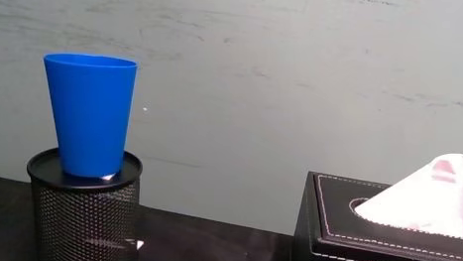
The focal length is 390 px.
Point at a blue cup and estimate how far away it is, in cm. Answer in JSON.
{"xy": [89, 85], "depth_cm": 25.1}
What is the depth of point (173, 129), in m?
0.697
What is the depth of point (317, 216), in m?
0.277
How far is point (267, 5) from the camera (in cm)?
59.5
